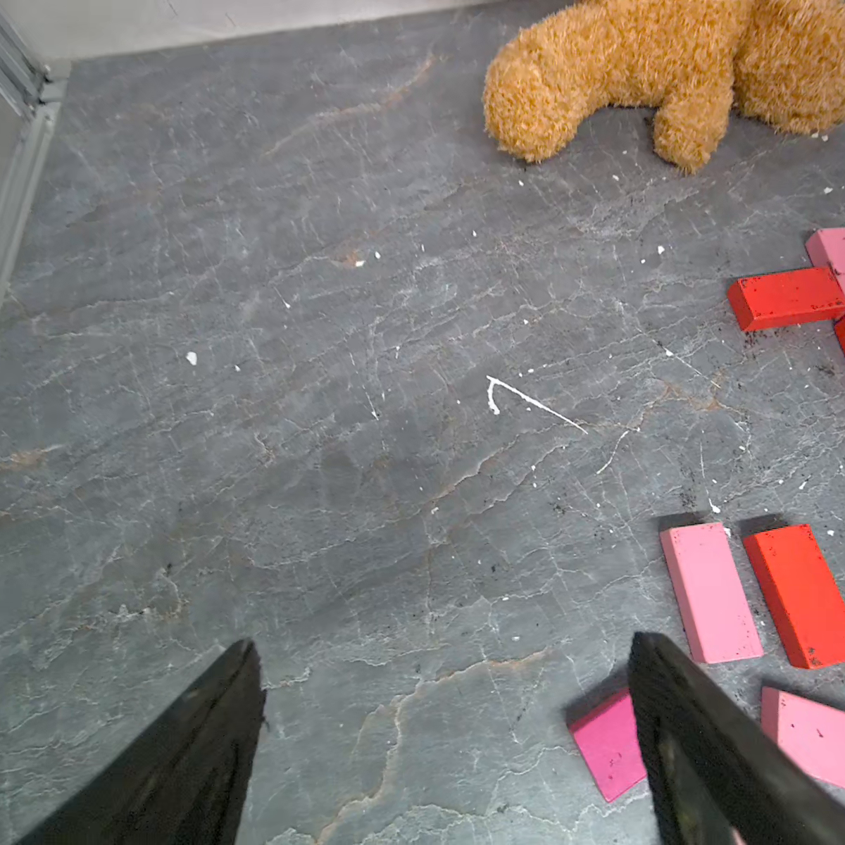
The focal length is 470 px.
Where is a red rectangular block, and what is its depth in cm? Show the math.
Position in the image: (804, 600)
Edges: (770, 611), (836, 585)
Size in the image = sqrt((836 - 770)^2 + (611 - 585)^2) = 71 px
True size ≈ 3.4 cm
Depth = focal length * true size / size in the image = 470 * 3.4 / 71 = 22.5 cm
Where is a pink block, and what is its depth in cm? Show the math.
Position in the image: (720, 629)
Edges: (678, 602), (742, 585)
Size in the image = sqrt((742 - 678)^2 + (602 - 585)^2) = 66 px
True size ≈ 3.3 cm
Depth = focal length * true size / size in the image = 470 * 3.3 / 66 = 23.5 cm
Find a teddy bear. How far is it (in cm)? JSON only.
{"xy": [781, 60], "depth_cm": 32.4}
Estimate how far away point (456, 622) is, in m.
0.249
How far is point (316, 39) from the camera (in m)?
0.435
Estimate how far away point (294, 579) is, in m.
0.261
